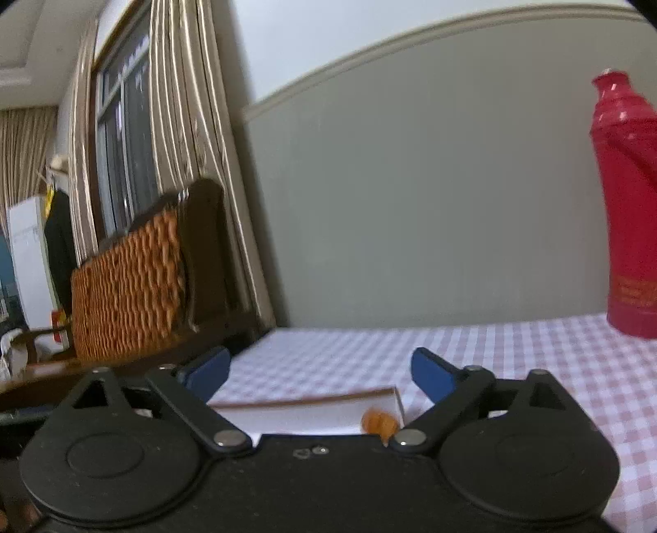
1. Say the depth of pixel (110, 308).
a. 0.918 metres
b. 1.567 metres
a
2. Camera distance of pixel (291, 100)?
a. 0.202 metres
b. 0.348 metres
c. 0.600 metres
c
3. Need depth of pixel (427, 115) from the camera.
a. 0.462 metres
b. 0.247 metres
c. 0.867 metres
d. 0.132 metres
a
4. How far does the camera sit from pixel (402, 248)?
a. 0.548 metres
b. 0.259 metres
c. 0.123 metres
a
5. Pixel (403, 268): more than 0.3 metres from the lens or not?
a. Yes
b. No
a
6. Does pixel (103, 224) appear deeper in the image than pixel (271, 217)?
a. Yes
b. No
a
